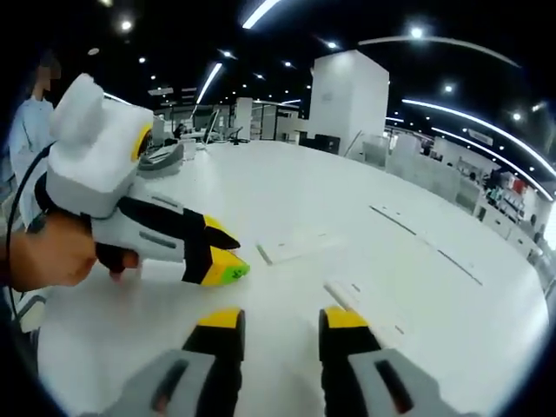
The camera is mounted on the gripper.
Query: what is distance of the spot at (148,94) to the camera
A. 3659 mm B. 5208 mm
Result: A. 3659 mm
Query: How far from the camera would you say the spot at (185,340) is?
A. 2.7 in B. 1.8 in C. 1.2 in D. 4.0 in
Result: D. 4.0 in
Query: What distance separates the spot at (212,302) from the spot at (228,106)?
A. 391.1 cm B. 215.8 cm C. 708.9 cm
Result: C. 708.9 cm
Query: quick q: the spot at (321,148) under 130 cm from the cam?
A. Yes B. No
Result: B. No
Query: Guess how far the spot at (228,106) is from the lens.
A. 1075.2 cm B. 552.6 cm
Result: B. 552.6 cm
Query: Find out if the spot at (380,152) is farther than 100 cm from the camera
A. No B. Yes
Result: B. Yes
